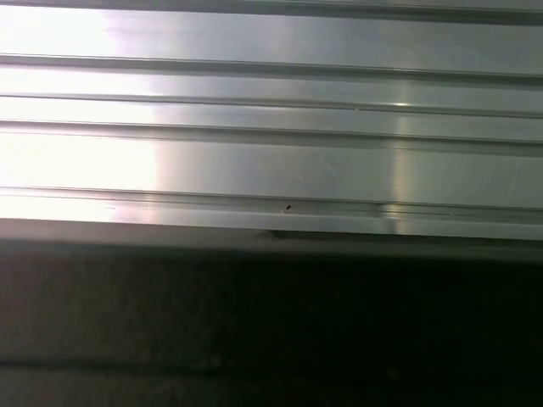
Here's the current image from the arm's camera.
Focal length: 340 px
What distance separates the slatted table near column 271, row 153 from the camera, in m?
About 0.202 meters from the camera.
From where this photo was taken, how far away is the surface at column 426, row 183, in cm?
Roughly 19.7 centimeters from the viewpoint.
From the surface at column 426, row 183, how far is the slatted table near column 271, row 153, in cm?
It's about 9.3 centimeters.
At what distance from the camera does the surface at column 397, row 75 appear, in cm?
19.3 centimeters, roughly.
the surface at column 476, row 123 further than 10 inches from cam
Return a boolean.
False
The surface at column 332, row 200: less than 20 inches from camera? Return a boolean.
True
